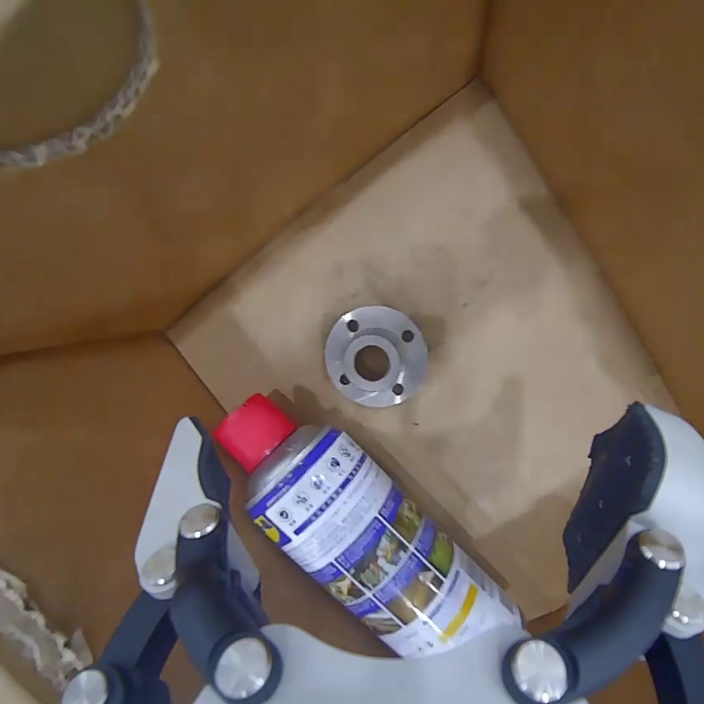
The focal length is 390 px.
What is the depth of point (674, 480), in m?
0.073
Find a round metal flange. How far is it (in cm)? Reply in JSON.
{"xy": [377, 356], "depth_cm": 21.4}
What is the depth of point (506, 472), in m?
0.230
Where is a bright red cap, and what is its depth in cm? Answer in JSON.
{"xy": [257, 425], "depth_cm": 19.0}
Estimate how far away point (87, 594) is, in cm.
12.1
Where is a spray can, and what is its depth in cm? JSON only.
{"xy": [322, 500], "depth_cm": 17.6}
